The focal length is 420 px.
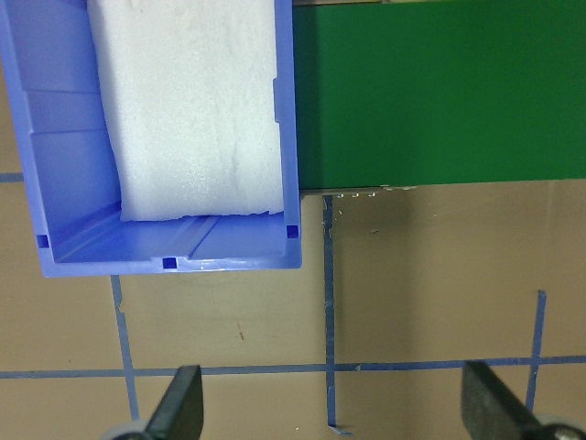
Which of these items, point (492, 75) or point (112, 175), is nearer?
point (492, 75)

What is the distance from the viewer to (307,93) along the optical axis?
1.168 feet

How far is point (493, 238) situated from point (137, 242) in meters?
0.36

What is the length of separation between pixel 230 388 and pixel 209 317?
0.10m

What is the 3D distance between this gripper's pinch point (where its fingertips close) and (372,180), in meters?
0.24

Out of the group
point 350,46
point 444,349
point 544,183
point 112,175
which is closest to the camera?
point 350,46

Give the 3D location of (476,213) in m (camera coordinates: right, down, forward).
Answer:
(0.194, -0.009, 0.455)

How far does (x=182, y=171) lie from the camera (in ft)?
1.35

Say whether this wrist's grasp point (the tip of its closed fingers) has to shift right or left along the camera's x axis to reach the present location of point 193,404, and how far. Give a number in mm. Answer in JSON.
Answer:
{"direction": "left", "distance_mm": 45}

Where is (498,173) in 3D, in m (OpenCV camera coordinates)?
(0.177, -0.042, 0.370)

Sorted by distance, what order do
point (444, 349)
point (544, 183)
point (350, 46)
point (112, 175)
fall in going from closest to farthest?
1. point (350, 46)
2. point (112, 175)
3. point (544, 183)
4. point (444, 349)

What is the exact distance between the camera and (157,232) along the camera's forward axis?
39.2cm

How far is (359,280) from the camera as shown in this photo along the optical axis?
0.47 meters

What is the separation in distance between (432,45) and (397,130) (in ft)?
0.24

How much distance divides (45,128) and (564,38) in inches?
16.38

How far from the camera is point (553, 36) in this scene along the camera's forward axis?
13.58 inches

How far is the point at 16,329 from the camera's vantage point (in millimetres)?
496

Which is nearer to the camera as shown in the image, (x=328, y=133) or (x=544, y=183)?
(x=328, y=133)

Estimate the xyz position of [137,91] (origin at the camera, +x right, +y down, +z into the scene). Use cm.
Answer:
(-14.6, -12.1, 39.3)

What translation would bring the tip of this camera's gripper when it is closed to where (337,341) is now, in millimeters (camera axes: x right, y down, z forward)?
(36, 82, 334)

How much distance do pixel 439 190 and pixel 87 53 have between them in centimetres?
36.5

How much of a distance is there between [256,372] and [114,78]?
13.92 inches

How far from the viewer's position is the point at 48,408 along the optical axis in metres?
0.52

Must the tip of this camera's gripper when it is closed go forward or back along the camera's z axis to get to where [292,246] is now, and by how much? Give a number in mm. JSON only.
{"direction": "forward", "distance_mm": 158}

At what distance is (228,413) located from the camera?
0.52m

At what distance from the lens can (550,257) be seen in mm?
467
